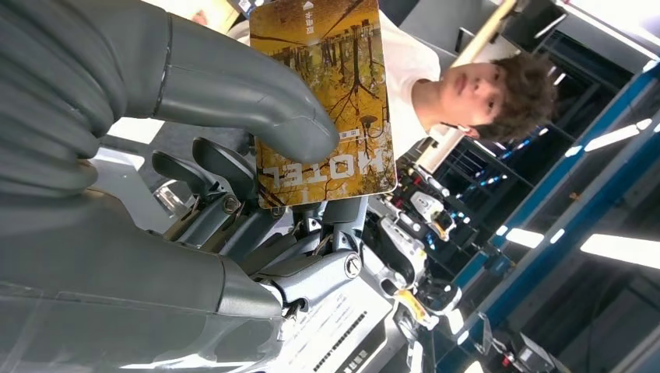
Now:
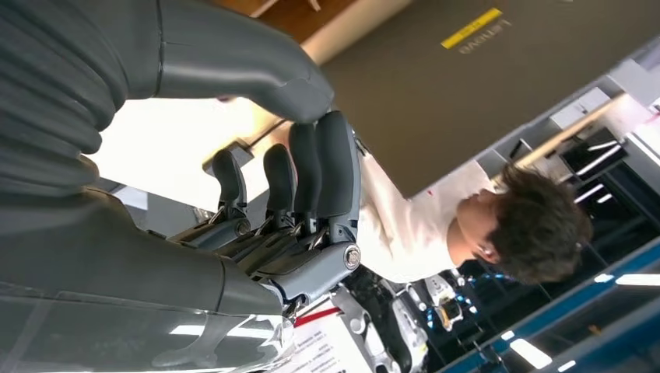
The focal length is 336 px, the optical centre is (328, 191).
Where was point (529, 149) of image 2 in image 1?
[471, 35]
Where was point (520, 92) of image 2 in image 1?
out of view
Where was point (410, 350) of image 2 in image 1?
[409, 259]
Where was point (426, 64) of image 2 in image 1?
out of view
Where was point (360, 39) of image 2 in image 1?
out of view
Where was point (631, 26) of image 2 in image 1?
out of view
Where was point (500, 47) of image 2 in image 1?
out of view
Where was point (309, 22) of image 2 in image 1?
out of view
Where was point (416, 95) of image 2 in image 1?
out of view
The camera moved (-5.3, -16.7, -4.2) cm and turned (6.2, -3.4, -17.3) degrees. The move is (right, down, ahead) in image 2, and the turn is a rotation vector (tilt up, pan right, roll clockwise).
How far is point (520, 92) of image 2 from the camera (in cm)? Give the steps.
In image 1: out of view, so can't triangulate
Depth by eye ≈ 31.6 cm
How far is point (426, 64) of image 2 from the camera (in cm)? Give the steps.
In image 1: out of view, so can't triangulate
Depth by eye ≈ 38.3 cm
